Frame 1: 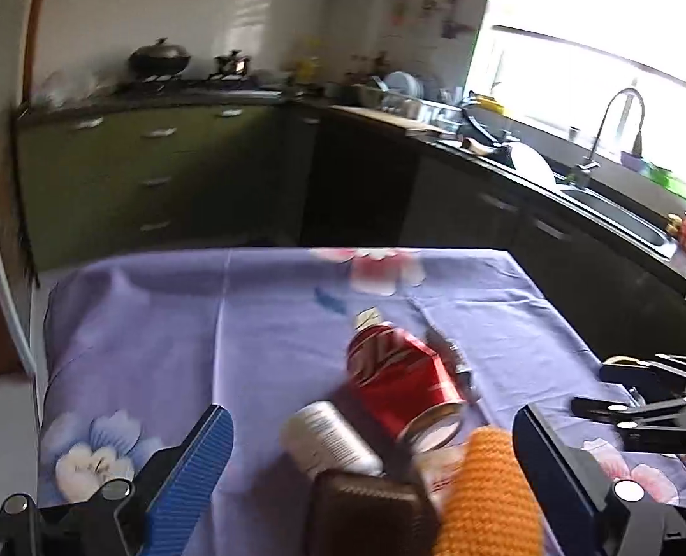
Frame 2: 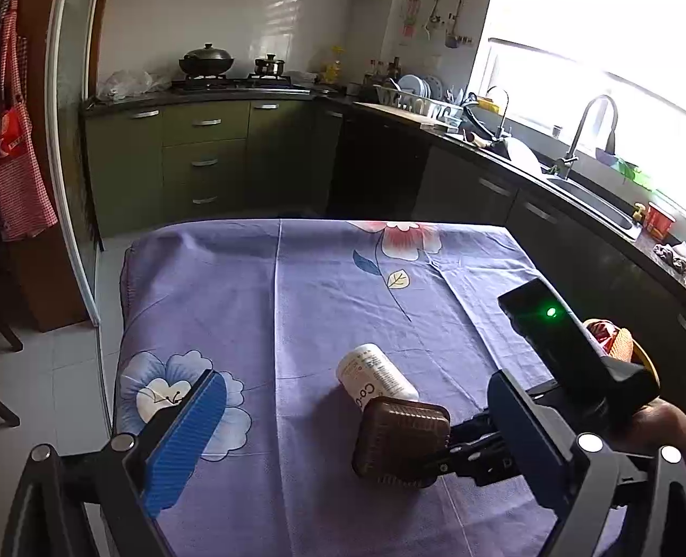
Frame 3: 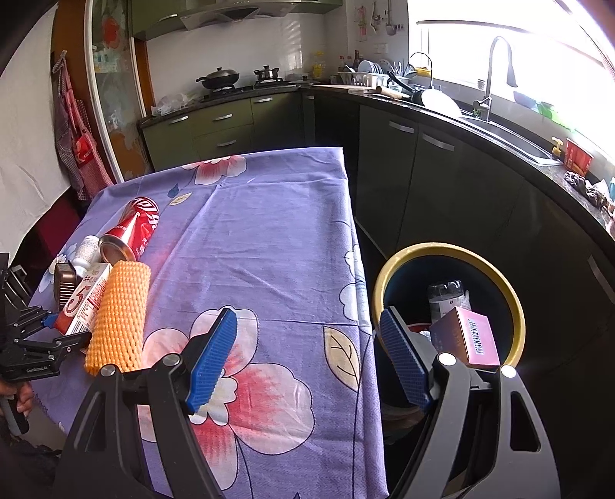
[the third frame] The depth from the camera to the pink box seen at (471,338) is 0.21 m.
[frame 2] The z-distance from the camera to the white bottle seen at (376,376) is 0.26 m.
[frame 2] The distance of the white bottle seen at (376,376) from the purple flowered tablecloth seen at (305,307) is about 0.14 m.
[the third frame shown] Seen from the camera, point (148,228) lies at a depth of 0.28 m.
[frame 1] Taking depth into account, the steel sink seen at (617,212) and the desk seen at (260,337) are 1.24 m apart.
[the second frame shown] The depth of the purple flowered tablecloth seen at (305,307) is 0.38 m.
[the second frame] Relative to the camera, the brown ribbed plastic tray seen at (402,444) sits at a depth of 0.21 m.
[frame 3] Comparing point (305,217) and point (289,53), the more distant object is point (289,53).
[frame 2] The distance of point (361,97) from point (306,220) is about 1.67 m.
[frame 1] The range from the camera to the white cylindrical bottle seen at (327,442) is 0.24 m.
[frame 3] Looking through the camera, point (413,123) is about 0.64 m away.
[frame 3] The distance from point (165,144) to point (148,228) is 1.66 m.
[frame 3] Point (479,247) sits 0.54 m from the camera.
